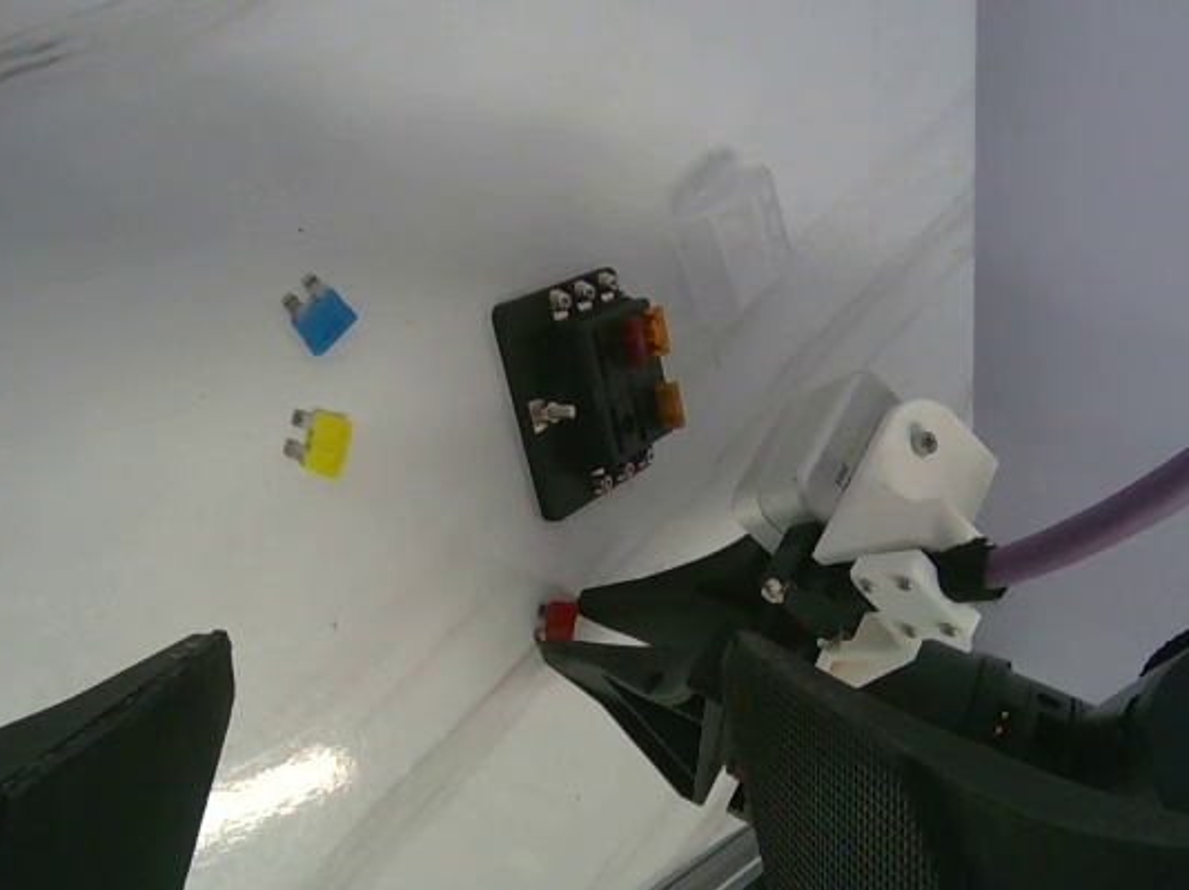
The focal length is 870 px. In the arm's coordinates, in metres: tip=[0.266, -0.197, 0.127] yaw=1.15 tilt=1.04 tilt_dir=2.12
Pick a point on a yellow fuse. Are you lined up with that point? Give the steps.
Yellow fuse: pixel (321, 450)
Going straight down, the gripper lands at: (150, 577)
Gap right in the image ~ 0.053 m
Gap up in the image ~ 0.035 m
Image right, in the arm's axes = (cos(yaw), sin(yaw)) = (cos(1.15), sin(1.15)) = (0.408, 0.913)
Image up, in the arm's axes = (-sin(yaw), cos(yaw)) = (-0.913, 0.408)
Move = gap right * image right + gap up * image up = 0.053 * (0.408, 0.913) + 0.035 * (-0.913, 0.408) = (-0.010, 0.063) m
Target = tip + move = (0.266, -0.197) + (-0.010, 0.063) = (0.256, -0.134) m
Distance to move = sqrt((-0.010)**2 + 0.063**2) = 0.064 m
Lined up (within 0.02 m)? 0.064 >= 0.02, so no
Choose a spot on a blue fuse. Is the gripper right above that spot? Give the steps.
Blue fuse: pixel (321, 317)
Going straight down, the gripper lands at: (150, 577)
Gap right in the image ~ 0.055 m
Gap up in the image ~ 0.076 m
Image right, in the arm's axes = (cos(yaw), sin(yaw)) = (cos(1.15), sin(1.15)) = (0.408, 0.913)
Image up, in the arm's axes = (-sin(yaw), cos(yaw)) = (-0.913, 0.408)
Move = gap right * image right + gap up * image up = 0.055 * (0.408, 0.913) + 0.076 * (-0.913, 0.408) = (-0.047, 0.081) m
Target = tip + move = (0.266, -0.197) + (-0.047, 0.081) = (0.219, -0.116) m
Distance to move = sqrt((-0.047)**2 + 0.081**2) = 0.094 m
Lined up (within 0.02 m)? 0.094 >= 0.02, so no
